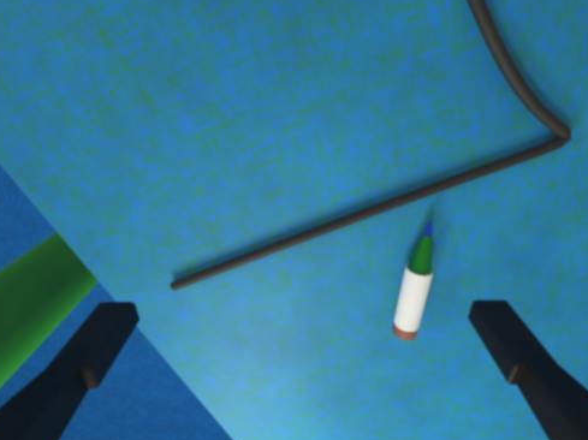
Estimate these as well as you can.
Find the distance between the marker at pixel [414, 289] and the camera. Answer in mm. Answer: 202 mm
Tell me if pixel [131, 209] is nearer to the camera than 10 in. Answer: yes
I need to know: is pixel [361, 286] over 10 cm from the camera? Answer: yes
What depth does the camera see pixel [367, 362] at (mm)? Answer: 255 mm
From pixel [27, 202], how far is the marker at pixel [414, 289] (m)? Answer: 1.146 m
